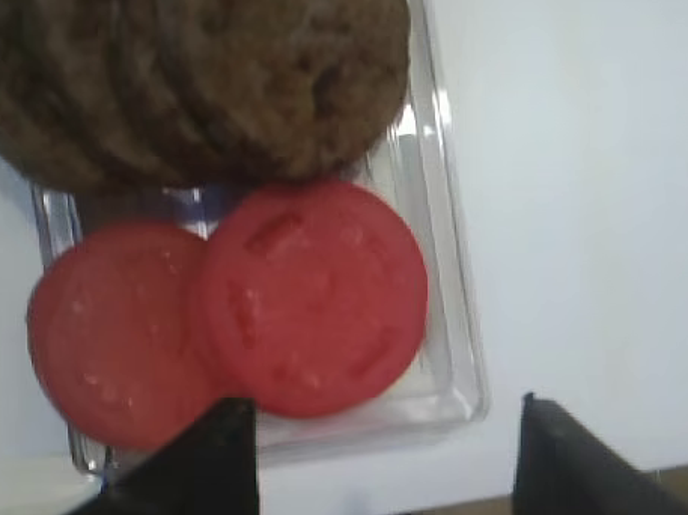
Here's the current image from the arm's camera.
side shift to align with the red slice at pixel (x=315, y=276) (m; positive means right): -0.025
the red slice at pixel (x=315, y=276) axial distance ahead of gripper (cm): 13.5
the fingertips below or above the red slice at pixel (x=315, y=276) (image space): below
